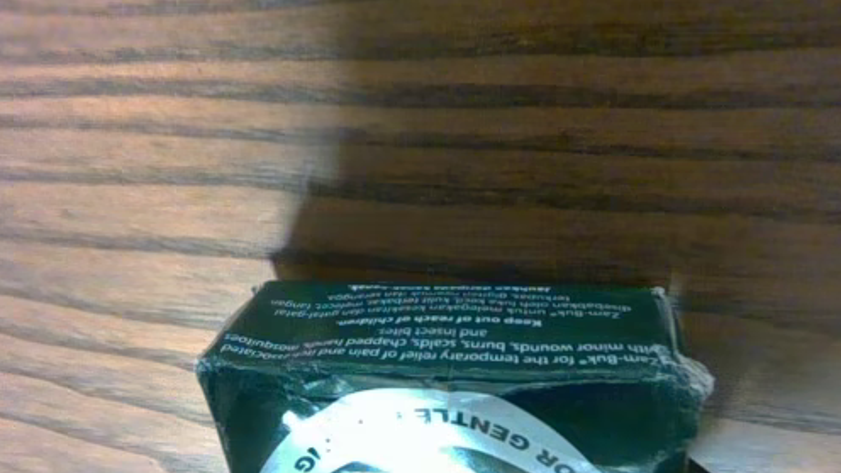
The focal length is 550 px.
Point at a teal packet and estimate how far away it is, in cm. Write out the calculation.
Location: (456, 419)
Endpoints: (222, 442), (687, 442)
Span in pixels = 687 - 222 = 465 px
True span ≈ 5.7 cm
Depth = focal length × true span / span in pixels = 550 × 5.7 / 465 = 6.7 cm
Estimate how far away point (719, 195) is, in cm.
7.4
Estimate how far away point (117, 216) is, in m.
0.096
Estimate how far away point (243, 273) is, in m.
0.097
